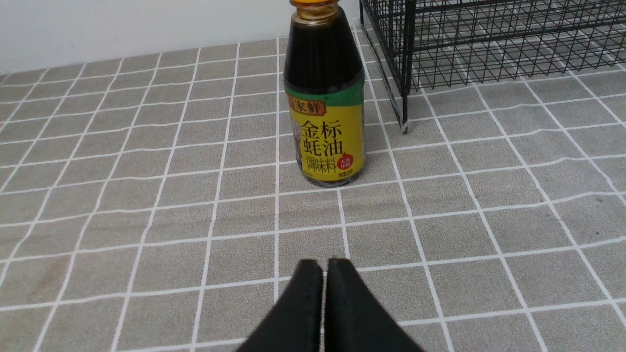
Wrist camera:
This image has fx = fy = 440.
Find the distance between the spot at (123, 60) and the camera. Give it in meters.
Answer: 0.560 m or so.
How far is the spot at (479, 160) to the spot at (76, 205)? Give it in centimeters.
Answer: Straight line: 33.6 cm.
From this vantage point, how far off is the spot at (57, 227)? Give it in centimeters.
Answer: Depth: 35.3 cm.
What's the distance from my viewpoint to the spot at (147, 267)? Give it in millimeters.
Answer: Depth: 315 mm.
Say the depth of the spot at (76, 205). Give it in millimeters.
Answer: Somewhere near 370 mm.
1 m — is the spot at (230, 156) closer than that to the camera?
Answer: yep
